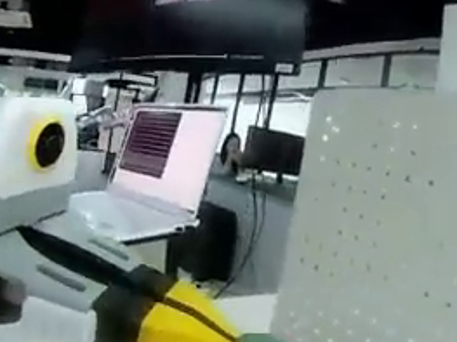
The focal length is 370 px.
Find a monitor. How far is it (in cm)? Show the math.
Location: (169, 146)
Edges: (153, 199), (183, 106)
Size in the image = sqrt((183 - 153)**2 + (199 - 106)**2) = 98 px
Physical size ~ 21.9 cm
Depth = focal length * physical size / size in the image = 370 * 21.9 / 98 = 82.7 cm
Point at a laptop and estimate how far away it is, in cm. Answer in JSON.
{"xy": [150, 200], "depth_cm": 78.9}
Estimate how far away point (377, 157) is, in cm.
37.3
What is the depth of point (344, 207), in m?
0.41
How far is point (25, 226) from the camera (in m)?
0.15
